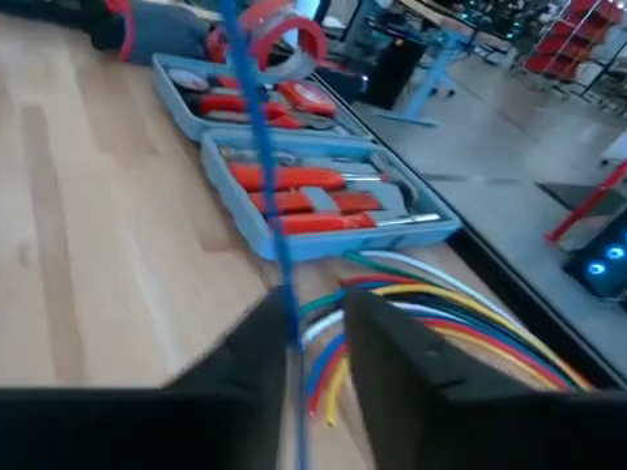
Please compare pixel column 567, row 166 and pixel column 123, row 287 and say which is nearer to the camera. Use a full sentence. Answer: Looking at pixel column 567, row 166 and pixel column 123, row 287, what sits nearer the lens is pixel column 123, row 287.
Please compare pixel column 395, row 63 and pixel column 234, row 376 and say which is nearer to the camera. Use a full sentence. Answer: Looking at pixel column 395, row 63 and pixel column 234, row 376, what sits nearer the lens is pixel column 234, row 376.
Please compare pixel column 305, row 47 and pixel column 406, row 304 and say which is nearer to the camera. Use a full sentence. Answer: Looking at pixel column 305, row 47 and pixel column 406, row 304, what sits nearer the lens is pixel column 406, row 304.
